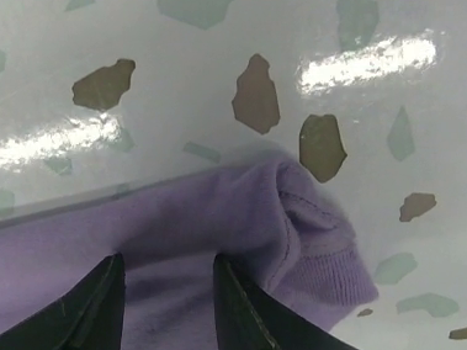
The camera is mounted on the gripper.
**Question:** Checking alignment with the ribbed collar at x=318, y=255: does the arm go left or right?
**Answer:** right

